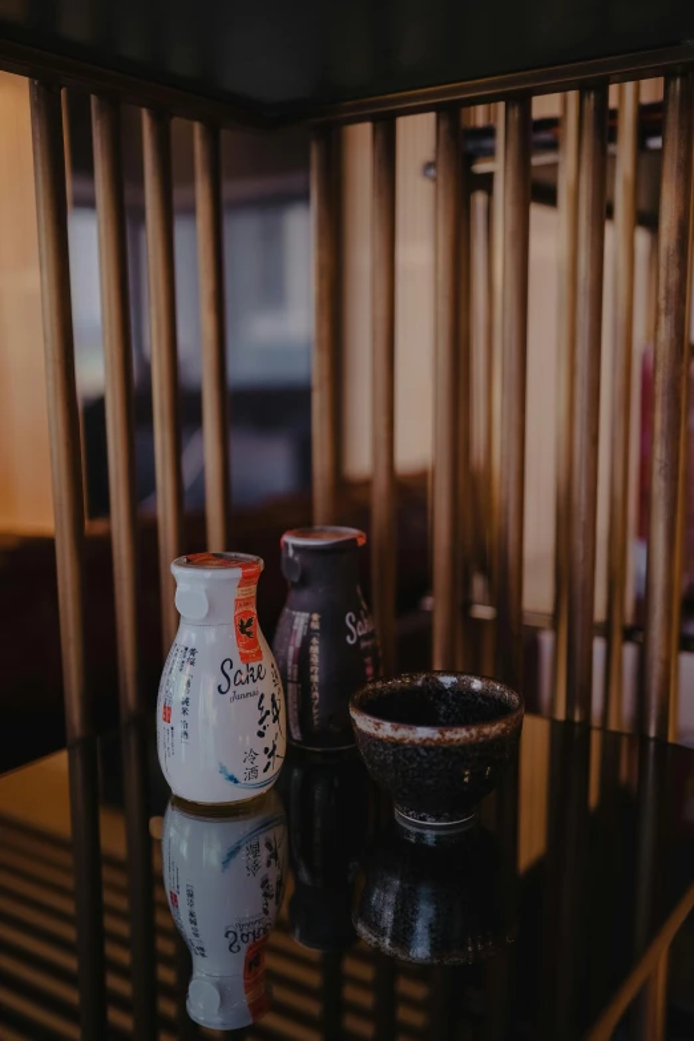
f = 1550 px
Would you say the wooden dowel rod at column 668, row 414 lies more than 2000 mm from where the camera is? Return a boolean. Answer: false
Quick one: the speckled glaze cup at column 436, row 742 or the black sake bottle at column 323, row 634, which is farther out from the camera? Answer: black sake bottle
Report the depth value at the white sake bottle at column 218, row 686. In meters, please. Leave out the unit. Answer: 0.841
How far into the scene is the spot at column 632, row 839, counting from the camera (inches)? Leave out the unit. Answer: 32.4
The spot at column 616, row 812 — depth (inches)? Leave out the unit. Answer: 33.7
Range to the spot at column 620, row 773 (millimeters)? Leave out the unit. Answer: 910
